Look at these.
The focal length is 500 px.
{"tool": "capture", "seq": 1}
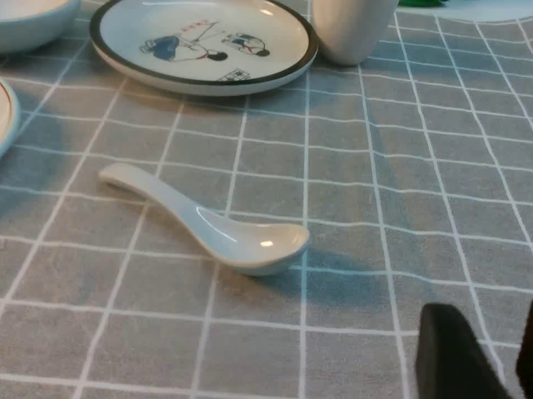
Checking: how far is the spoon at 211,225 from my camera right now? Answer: about 30.0cm
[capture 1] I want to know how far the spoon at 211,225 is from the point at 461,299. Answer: about 15.0cm
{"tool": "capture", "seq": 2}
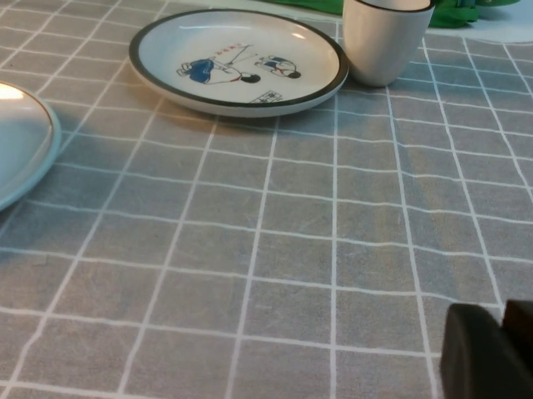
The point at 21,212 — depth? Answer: about 32.1cm
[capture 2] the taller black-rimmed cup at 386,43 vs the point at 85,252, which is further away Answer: the taller black-rimmed cup at 386,43
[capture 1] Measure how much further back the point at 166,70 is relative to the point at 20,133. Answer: about 6.8cm
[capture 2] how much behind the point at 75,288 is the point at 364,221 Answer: about 5.3cm
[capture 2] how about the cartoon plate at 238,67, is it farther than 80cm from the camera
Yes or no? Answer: no
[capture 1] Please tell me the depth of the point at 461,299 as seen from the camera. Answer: about 27.8cm
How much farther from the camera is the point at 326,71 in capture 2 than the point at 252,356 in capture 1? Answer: 21.7cm
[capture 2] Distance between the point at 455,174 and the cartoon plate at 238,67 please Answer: about 22.0cm
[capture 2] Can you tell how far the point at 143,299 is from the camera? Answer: about 27.6cm
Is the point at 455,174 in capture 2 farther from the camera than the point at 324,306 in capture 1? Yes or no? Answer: yes
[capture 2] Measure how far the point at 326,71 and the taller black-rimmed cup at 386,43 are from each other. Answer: about 5.9cm
